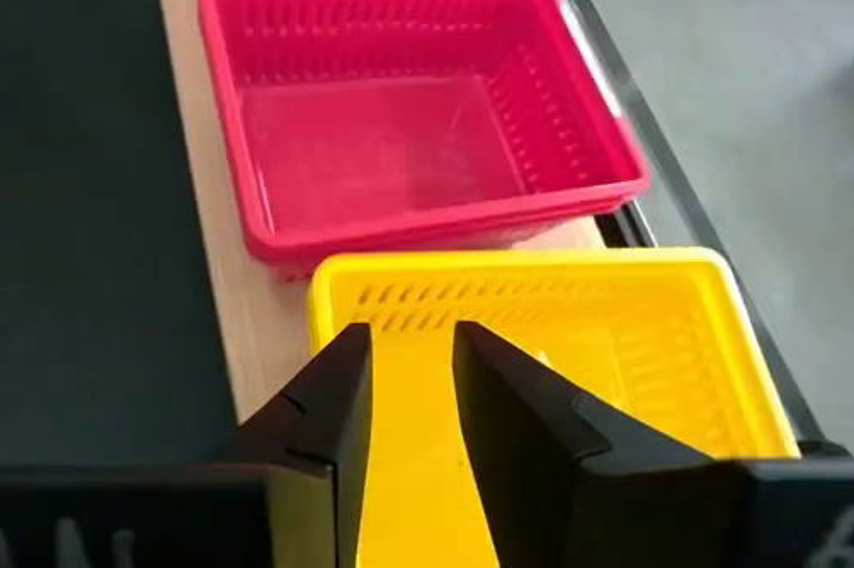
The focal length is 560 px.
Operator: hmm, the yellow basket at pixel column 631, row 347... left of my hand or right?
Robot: right
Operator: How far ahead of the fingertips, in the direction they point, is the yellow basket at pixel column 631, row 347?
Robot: around 10.2 cm
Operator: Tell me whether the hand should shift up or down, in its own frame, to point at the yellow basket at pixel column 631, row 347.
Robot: down
